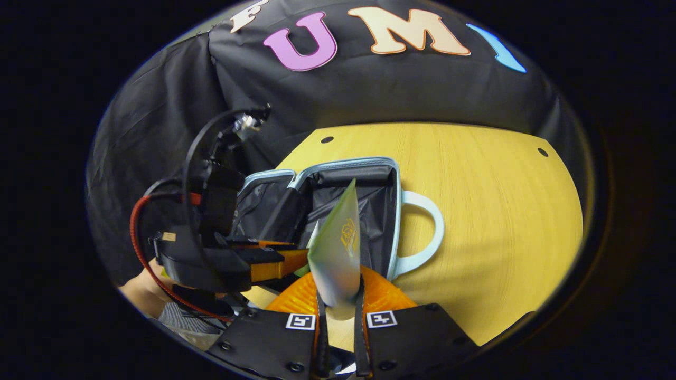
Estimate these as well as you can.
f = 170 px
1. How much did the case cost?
Can't tell from the photo
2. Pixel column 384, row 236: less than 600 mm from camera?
yes
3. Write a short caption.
A gripper holds a pale item near an open case with a light blue trim on a table.
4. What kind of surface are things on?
A light wooden tabletop
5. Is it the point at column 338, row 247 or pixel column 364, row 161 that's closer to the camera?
the point at column 338, row 247
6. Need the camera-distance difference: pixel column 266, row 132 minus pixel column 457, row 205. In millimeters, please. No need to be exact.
about 456 mm
